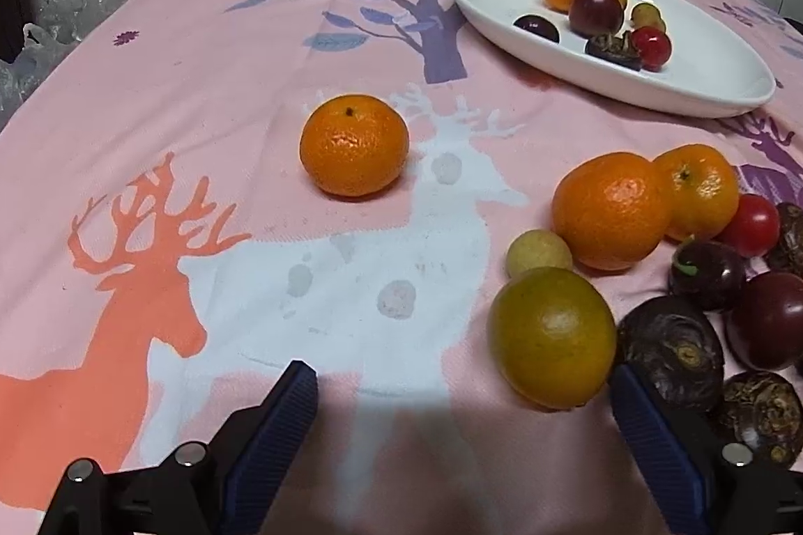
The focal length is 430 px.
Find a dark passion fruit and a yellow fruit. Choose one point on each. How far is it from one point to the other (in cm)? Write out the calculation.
Dark passion fruit: pixel (664, 336), depth ≈ 12.0 cm
Yellow fruit: pixel (552, 329), depth ≈ 10.7 cm
Gap in the image plane ≈ 3.9 cm
Depth gap = 12.0 − 10.7 = 1.3 cm
Total distance = √(gap in the image plane² + depth gap²) = √(3.9² + 1.3²) = 4.1 cm
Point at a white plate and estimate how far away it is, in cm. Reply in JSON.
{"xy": [714, 74], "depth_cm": 27.8}
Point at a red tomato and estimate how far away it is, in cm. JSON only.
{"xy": [753, 228], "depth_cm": 15.3}
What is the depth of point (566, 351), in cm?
10.5
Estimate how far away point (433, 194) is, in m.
0.174
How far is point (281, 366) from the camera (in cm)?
12.3
